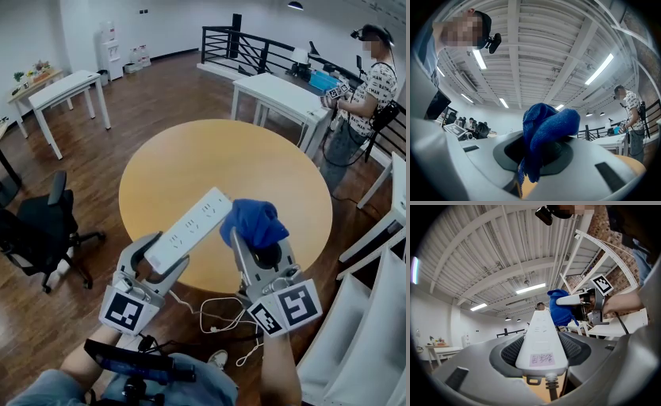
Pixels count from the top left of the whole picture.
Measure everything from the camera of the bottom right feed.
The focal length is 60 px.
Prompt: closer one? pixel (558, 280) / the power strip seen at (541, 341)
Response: I'd say the power strip seen at (541, 341).

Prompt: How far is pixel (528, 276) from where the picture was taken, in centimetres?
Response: About 220.6 cm from the camera.

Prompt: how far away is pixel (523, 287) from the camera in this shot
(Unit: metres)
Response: About 2.814 m.

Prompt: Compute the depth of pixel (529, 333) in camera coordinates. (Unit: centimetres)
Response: Close to 10.4 cm.

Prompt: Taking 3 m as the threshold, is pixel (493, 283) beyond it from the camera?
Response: No.

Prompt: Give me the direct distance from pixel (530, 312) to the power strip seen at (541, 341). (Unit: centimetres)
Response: Looks like 460.3 cm.

